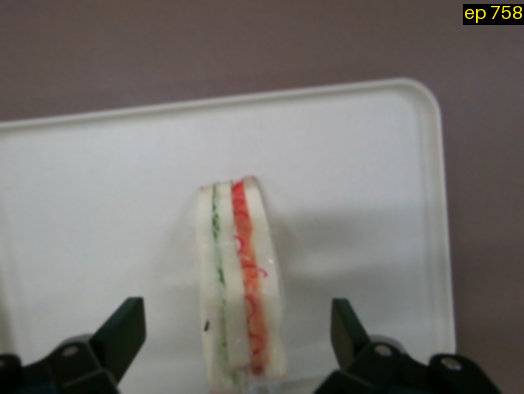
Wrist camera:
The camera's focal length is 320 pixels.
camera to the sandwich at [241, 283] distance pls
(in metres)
Maybe 0.201m.
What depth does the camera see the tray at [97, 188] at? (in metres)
Roughly 0.254m from the viewpoint.
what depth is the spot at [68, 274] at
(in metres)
It's 0.258m away.
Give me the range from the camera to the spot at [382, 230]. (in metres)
Close to 0.274m.
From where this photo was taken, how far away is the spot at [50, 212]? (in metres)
Close to 0.253m.
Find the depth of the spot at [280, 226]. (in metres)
The depth is 0.267m.
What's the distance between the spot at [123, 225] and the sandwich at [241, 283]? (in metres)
It comes to 0.120m.
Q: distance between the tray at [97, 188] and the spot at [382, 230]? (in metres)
Best guess: 0.239m.
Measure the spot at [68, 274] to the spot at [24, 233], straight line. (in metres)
roughly 0.047m
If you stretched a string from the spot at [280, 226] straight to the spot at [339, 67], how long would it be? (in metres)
roughly 0.140m
